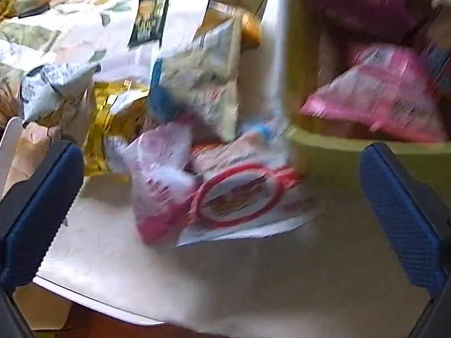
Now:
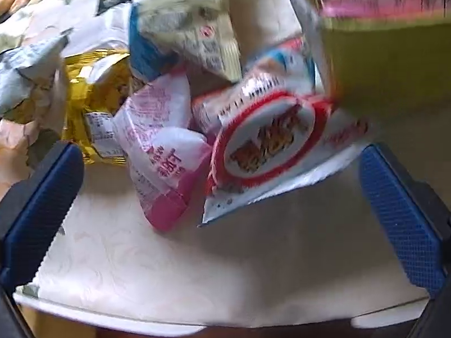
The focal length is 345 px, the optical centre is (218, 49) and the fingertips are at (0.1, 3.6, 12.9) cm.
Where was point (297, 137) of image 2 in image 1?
[259, 200]
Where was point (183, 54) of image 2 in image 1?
[192, 110]
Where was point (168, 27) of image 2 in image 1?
[183, 86]
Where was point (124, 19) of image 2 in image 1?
[151, 59]
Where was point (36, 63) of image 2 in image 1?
[69, 82]
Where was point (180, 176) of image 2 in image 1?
[169, 205]
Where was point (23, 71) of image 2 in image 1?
[57, 87]
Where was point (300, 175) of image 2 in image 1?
[256, 228]
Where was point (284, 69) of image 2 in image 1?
[265, 143]
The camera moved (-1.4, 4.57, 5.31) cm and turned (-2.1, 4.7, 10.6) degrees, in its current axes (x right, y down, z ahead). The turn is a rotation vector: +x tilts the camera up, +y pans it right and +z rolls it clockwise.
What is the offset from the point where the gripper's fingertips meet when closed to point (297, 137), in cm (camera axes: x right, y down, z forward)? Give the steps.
Same point in image 1: (259, 200)
Lens distortion: too large to triangulate
Estimated depth ~ 18.2 cm
Right of the camera ~ 4.3 cm
Down from the camera ~ 4.8 cm
From the fingertips = (right, down, depth) - fingertips = (4.3, 4.8, 18.2) - (0.1, 3.6, 12.9) = (4.2, 1.2, 5.3) cm
Is that point where the fingertips would close? no
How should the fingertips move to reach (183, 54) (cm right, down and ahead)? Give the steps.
Same point in image 1: (192, 110)
Lens distortion: small
Corrected for the turn = (192, 110) rotated by (2.1, -4.7, -10.6) degrees = (174, 104)
Shift in y = 104 - 54 = 50 px
Pixels from centre = 104 - 49 = 55 px
Depth = (focal length * move down - pixels from centre * move ahead) / shift = (345 * 4.57 - 55 * 5.31) / 50 = (1576.65 - 292.05) / 50 = 1284.6 / 50 = 25.7 cm
Right of the camera = (x - centre x) * depth / focal length = (183 - 218) * 25.7 / 345 = -2.6 cm
Down from the camera = (y - centre y) * depth / focal length = (54 - 49) * 25.7 / 345 = 0.4 cm
From the fingertips = (right, down, depth) - fingertips = (-2.6, 0.4, 25.7) - (0.1, 3.6, 12.9) = (-2.7, -3.2, 12.8) cm
Is that point where the fingertips would close? no
